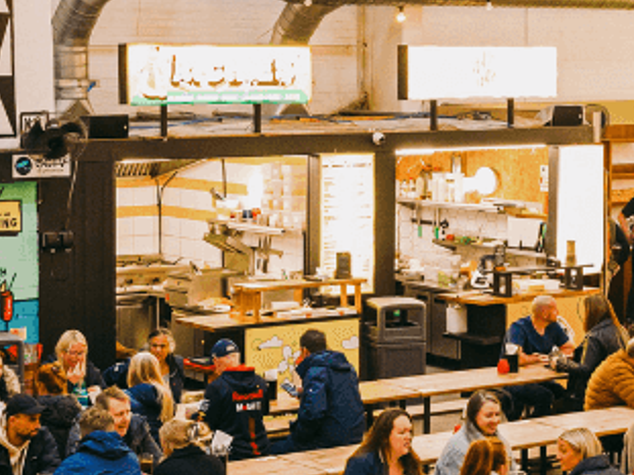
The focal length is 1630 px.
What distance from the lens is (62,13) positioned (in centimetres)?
1501

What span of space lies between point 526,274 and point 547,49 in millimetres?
2279

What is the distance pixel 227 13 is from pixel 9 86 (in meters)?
4.89

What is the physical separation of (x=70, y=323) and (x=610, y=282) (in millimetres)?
7291

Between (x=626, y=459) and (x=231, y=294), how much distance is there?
6333mm

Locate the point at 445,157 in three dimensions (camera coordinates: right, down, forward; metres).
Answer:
(1.38, -0.86, 17.60)

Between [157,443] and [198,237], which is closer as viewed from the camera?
[157,443]

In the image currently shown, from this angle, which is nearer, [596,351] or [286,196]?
[596,351]

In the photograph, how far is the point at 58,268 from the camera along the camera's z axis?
12.7 m

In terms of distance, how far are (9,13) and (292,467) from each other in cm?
513

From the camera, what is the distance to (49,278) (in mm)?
12702

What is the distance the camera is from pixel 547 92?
53.5ft

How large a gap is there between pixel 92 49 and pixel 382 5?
3.14 metres

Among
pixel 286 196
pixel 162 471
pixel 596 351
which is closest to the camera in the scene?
pixel 162 471

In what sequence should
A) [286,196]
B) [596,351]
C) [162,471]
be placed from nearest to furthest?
1. [162,471]
2. [596,351]
3. [286,196]

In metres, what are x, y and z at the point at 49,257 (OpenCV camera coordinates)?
(-2.09, 0.16, 12.69)

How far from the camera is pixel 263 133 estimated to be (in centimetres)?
1425

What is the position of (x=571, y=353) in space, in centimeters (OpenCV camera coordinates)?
(183, 83, 1173)

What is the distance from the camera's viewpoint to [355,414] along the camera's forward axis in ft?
33.0

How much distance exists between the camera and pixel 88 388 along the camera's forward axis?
416 inches

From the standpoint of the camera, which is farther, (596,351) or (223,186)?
(223,186)

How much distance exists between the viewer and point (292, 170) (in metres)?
15.8

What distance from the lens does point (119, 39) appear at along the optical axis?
16227mm
